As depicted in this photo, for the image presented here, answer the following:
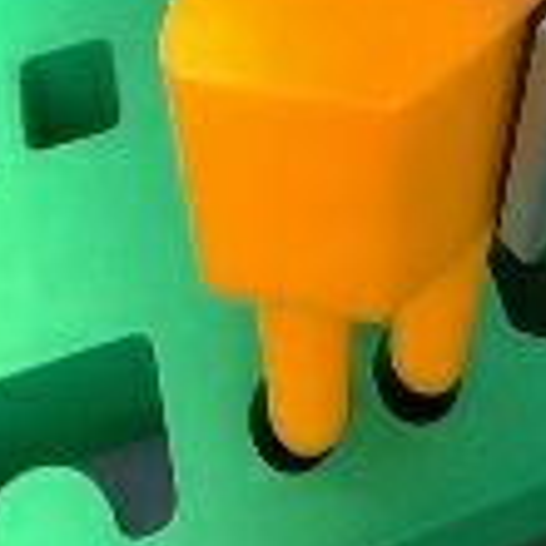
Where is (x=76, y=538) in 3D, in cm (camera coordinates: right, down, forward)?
(-4.3, 4.4, 18.2)

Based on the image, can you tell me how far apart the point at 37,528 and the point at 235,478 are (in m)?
0.04

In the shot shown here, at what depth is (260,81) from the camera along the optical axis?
0.10 metres

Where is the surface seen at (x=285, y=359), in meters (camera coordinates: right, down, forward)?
(0.003, 0.012, 0.149)

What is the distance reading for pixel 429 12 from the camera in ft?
0.33

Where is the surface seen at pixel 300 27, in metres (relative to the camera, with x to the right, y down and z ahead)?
(0.004, -0.024, 0.100)

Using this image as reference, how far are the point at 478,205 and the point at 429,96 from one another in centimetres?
3.2

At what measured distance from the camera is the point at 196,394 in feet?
0.64

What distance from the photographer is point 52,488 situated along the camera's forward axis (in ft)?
0.61

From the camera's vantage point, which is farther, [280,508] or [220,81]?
[280,508]

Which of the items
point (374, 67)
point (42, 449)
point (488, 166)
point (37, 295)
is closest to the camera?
point (374, 67)

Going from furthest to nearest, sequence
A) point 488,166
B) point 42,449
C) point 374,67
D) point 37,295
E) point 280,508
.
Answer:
1. point 42,449
2. point 37,295
3. point 280,508
4. point 488,166
5. point 374,67

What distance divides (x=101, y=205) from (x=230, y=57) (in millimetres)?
122

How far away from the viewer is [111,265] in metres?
0.21

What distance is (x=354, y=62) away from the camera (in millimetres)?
97

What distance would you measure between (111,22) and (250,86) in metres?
0.15

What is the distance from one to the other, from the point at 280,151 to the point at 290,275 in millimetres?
22

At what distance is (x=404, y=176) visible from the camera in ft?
0.34

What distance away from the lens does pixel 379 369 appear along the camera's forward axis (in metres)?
0.20

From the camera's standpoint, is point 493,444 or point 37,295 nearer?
point 493,444

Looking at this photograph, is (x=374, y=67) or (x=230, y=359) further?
(x=230, y=359)

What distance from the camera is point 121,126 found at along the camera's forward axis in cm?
22.5

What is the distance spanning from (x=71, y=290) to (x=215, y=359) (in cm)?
4.0
